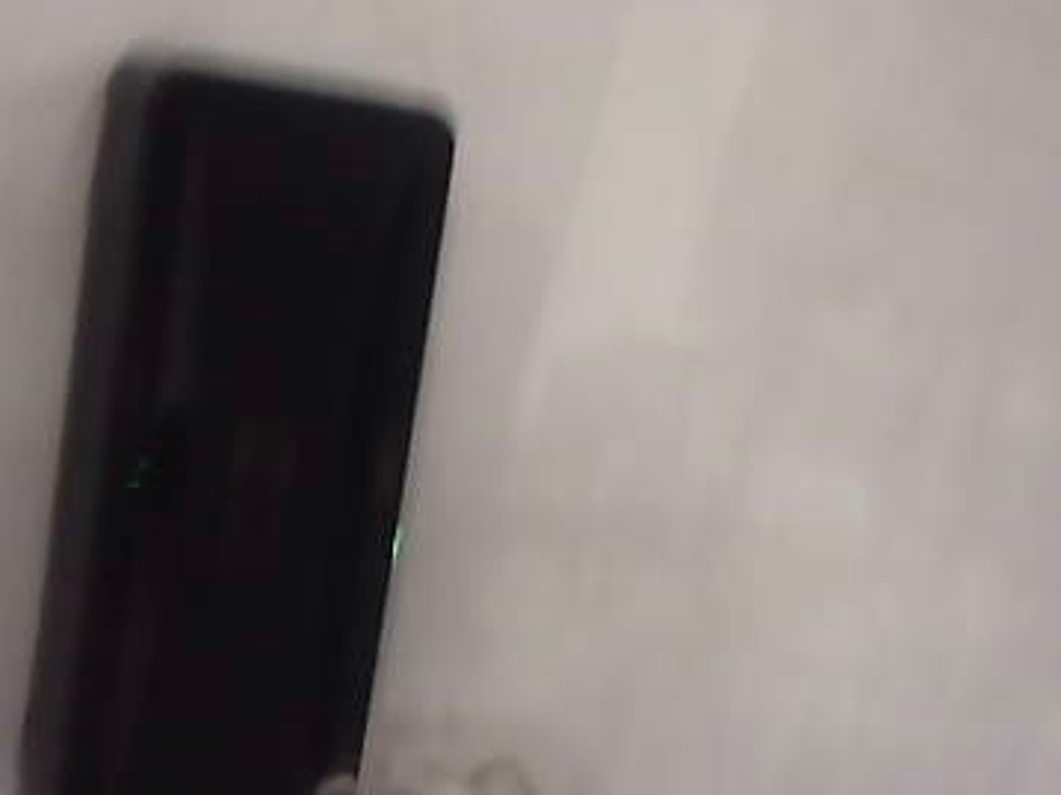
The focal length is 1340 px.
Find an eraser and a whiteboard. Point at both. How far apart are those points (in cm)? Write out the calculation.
Eraser: at (240, 468), depth ≈ 21.5 cm
Whiteboard: at (917, 474), depth ≈ 29.8 cm
Difference in the image plane ≈ 13.5 cm
Depth difference = 29.8 - 21.5 = 8.3 cm
Straight-line distance = √(difference in the image plane² + depth difference²) = √(13.5² + 8.3²) = 15.8 cm
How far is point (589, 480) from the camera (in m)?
0.262
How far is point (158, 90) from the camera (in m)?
0.201
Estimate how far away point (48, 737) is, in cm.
21.5
